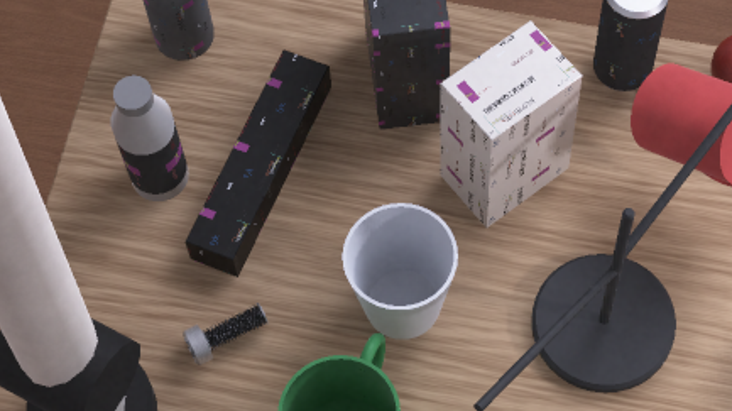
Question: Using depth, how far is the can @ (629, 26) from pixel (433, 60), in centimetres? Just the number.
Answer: 16

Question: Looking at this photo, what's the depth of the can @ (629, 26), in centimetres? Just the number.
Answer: 143

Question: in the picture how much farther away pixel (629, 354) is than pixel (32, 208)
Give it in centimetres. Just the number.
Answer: 35

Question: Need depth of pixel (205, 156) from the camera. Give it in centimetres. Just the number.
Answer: 152

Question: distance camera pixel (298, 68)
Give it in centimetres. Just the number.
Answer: 151

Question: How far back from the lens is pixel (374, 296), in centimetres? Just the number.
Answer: 146

